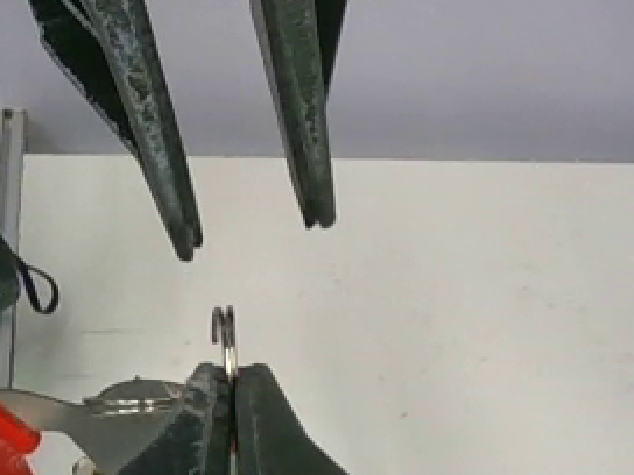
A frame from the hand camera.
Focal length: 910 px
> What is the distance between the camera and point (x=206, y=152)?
0.897 m
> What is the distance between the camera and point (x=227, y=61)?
0.834 m
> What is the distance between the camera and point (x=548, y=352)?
0.719 m
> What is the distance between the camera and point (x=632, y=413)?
0.689 m
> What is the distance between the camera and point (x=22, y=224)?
0.719 m
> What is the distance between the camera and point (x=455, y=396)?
0.669 m
